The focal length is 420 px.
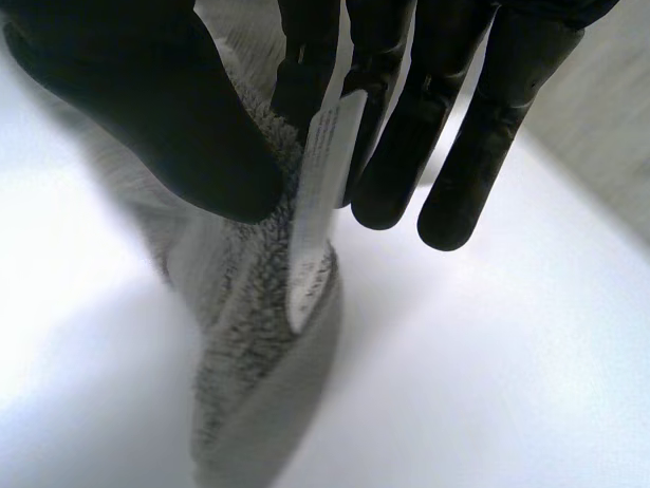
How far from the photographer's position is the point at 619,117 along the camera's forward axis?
53.0 centimetres

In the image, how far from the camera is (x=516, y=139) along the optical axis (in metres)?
0.60

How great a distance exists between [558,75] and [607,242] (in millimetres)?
236

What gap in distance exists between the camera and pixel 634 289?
1.543 ft

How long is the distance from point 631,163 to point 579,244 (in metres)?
0.15

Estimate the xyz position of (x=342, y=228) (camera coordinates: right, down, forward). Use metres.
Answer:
(0.014, -0.012, 0.337)

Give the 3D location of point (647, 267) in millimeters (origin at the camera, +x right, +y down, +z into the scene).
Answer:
(397, 29, 515)

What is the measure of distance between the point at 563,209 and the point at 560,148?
0.12 meters

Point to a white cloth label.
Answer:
(316, 200)

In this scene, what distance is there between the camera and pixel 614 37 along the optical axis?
1.698ft

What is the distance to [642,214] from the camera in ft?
1.75

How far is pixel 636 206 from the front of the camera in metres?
0.54

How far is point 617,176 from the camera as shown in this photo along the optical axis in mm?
543

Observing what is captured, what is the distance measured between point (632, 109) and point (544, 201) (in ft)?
0.56

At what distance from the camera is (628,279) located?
1.570 ft
